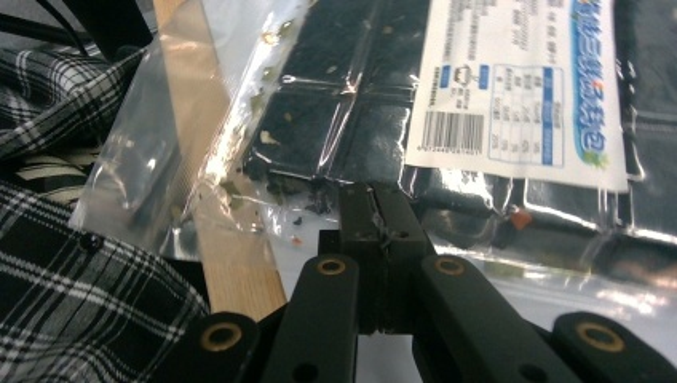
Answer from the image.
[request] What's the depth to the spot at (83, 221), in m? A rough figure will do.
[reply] 0.18 metres from the camera.
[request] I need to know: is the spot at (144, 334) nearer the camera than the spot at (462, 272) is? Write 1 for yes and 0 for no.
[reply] 0
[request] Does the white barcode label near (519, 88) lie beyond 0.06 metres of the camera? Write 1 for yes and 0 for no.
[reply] 1
